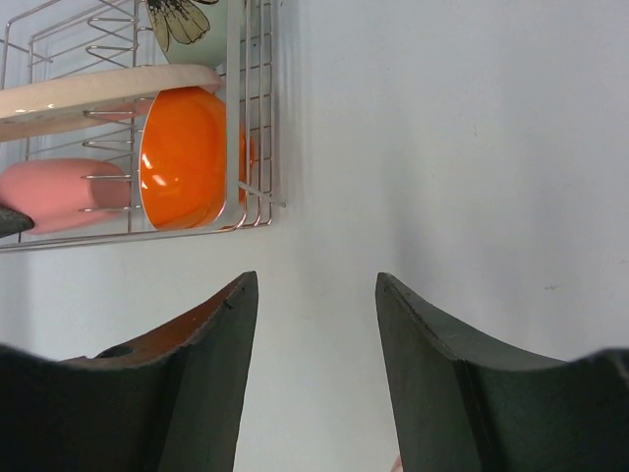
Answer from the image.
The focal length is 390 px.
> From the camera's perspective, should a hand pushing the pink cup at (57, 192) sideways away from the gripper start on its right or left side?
Right.
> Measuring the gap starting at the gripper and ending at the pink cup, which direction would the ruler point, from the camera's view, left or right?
Left.
